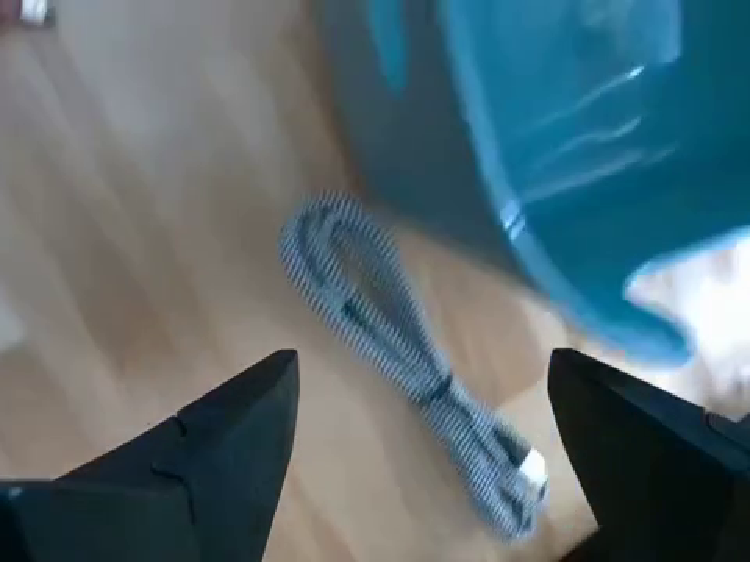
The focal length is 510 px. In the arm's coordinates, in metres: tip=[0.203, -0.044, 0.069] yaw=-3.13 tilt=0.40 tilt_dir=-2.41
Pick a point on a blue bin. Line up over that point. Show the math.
Blue bin: at (588, 133)
Going straight down, the gripper lands at: (350, 310)
Gap right in the picture ≈ 0.105 m
Gap up in the picture ≈ 0.070 m
Picture right, in the arm's axes = (cos(yaw), sin(yaw)) = (cos(-3.13), sin(-3.13)) = (-1.000, -0.012)
Picture up, in the arm's axes = (-sin(yaw), cos(yaw)) = (0.012, -1.000)
Move = gap right * picture right + gap up * picture up = 0.105 * (-1.000, -0.012) + 0.070 * (0.012, -1.000) = (-0.104, -0.071) m
New position = tip + move = (0.203, -0.044) + (-0.104, -0.071) = (0.099, -0.115) m
Distance to move = sqrt((-0.104)^2 + (-0.071)^2) = 0.126 m
Lined up to begin with (within 0.02 m)? 0.126 >= 0.02, so no
